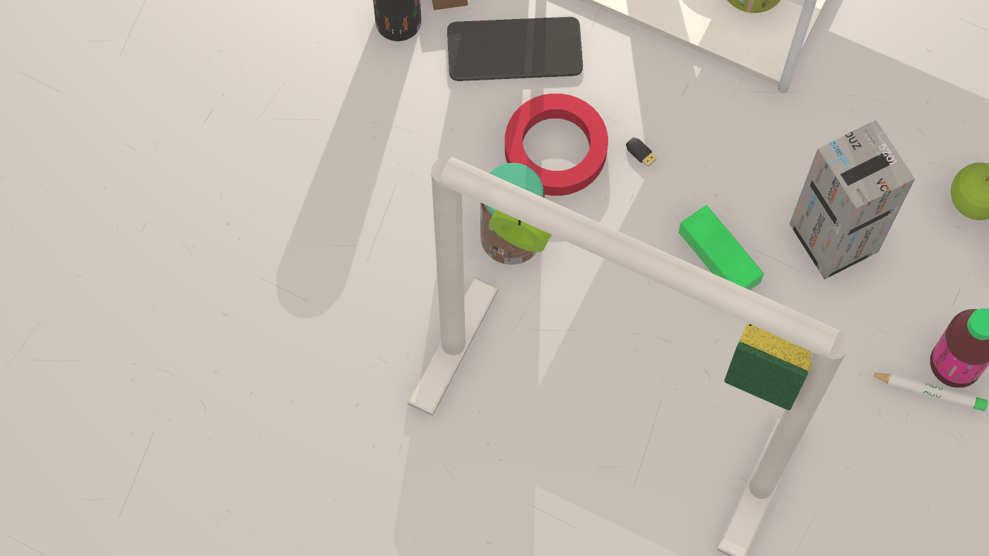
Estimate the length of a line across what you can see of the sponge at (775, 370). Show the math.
Real size ~ 6.4 cm
Endpoints: (734, 352), (803, 382)
Apparent size = sqrt((803 - 734)**2 + (382 - 352)**2) = 75 px
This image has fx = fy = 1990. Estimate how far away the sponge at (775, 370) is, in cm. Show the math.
Distance from the camera = focal length * real size / apparent size = 1990 * 6.4 / 75 = 169.8 cm
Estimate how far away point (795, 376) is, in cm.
170.1
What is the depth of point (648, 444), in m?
2.116
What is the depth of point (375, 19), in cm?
227.2
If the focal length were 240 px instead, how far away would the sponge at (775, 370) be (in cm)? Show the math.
Distance from the camera = focal length * real size / apparent size = 240 * 6.4 / 75 = 20.5 cm
